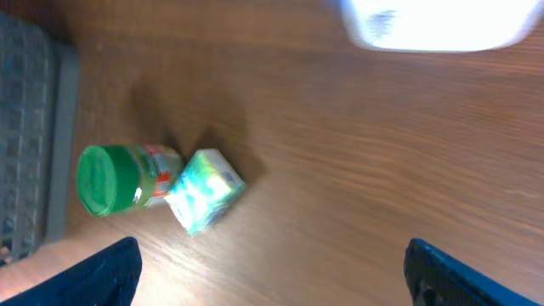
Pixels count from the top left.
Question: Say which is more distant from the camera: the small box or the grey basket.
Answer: grey basket

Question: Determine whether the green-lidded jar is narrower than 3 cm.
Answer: no

